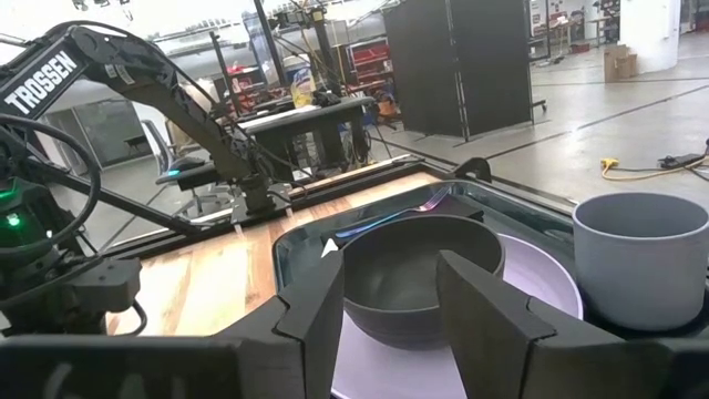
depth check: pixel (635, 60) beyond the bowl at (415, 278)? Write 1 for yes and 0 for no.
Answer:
1
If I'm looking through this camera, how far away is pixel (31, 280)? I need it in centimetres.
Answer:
31.5 centimetres.
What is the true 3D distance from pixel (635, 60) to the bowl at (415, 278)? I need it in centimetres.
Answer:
540.2 centimetres.
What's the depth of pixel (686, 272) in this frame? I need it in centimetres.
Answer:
26.2 centimetres.
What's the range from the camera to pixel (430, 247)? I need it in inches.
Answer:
14.8 inches.
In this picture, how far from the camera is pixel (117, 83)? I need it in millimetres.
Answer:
470 millimetres.
